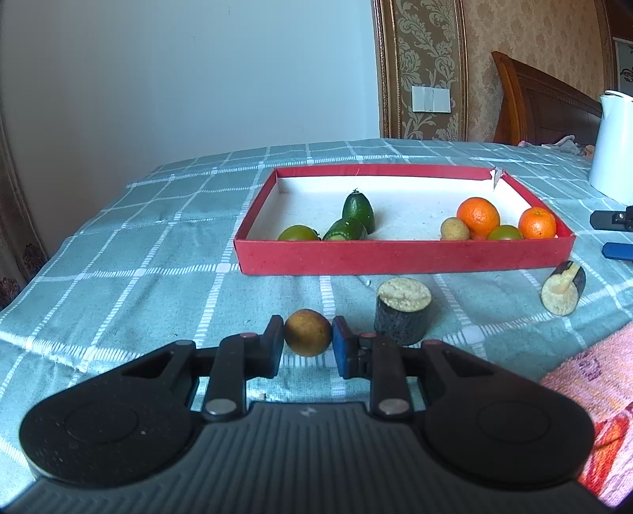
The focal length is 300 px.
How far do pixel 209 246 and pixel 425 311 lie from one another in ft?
0.710

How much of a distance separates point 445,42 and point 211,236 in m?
1.026

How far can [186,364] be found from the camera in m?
0.082

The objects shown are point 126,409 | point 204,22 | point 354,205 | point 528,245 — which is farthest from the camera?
point 204,22

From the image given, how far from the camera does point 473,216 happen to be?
0.237 meters

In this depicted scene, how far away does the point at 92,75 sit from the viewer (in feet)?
1.879

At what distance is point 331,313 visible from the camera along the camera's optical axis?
0.198 metres

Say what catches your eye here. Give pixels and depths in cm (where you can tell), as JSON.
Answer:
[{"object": "small round brown fruit", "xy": [307, 332], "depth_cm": 13.8}, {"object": "pink towel", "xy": [594, 395]}, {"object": "red tray", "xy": [396, 259], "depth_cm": 21.4}]

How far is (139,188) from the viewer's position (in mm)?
507

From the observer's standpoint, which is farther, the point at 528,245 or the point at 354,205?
the point at 354,205

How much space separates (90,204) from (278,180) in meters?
0.763

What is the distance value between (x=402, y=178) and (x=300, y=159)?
8.93 inches

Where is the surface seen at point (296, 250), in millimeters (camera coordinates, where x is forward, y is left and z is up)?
(216, 9, 0)

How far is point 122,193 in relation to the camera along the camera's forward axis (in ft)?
1.628

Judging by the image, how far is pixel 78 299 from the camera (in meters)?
0.221

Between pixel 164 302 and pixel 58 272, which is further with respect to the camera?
pixel 58 272

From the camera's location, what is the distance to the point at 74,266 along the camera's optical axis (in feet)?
0.905

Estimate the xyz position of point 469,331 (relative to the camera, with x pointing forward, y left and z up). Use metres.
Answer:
(0.167, -0.106, -0.053)
